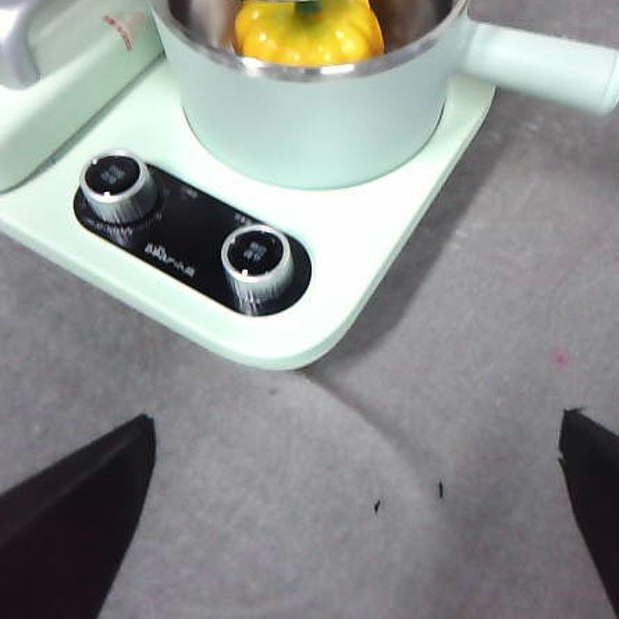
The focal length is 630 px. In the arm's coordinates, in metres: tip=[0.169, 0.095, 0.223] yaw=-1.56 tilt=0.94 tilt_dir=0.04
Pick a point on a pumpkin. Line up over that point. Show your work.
Pumpkin: at (310, 28)
Where the gripper would land: (365, 580)
Error right in the picture ≈ -0.028 m
Error up in the picture ≈ 0.245 m
Picture right, in the arm's axes = (cos(yaw), sin(yaw)) = (cos(-1.56), sin(-1.56)) = (0.011, -1.000)
Picture up, in the arm's axes = (-sin(yaw), cos(yaw)) = (1.000, 0.011)
Move = error right * picture right + error up * picture up = -0.028 * (0.011, -1.000) + 0.245 * (1.000, 0.011) = (0.245, 0.031) m
New position = tip + move = (0.169, 0.095) + (0.245, 0.031) = (0.414, 0.126) m
Length of the move = sqrt(0.245^2 + 0.031^2) = 0.247 m
Lined up before the move (within 0.02 m)? 0.247 >= 0.02, so no
